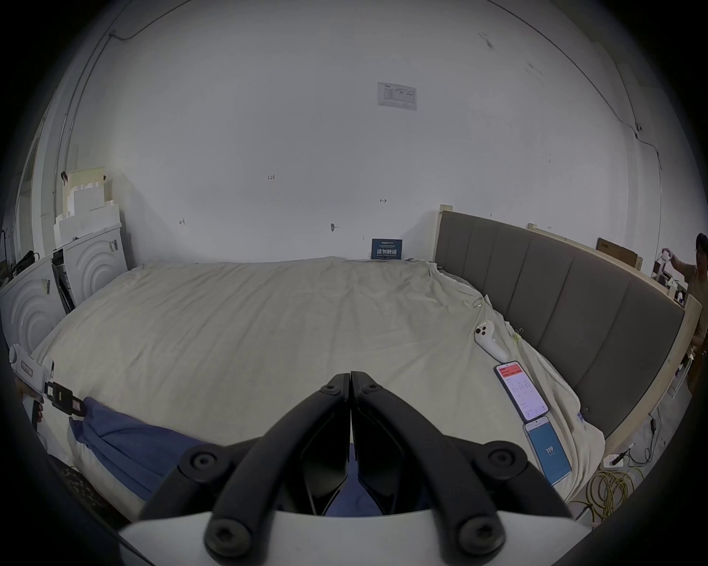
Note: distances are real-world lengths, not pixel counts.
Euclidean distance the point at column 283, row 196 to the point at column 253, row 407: 101.2 centimeters
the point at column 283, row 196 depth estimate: 102.1 centimeters
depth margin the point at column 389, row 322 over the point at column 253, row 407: 26.2 centimeters
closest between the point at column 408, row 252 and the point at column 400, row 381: The point at column 400, row 381
